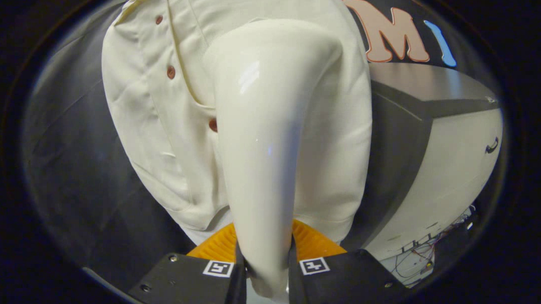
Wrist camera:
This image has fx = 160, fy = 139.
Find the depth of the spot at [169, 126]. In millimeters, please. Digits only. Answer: 159
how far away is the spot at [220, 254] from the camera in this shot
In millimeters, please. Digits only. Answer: 78
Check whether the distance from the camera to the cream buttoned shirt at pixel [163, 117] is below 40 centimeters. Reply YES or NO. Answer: YES
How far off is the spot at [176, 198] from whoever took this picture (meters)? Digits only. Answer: 0.229
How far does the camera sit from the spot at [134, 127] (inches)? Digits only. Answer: 6.7
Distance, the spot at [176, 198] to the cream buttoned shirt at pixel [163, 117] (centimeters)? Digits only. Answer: 15.6
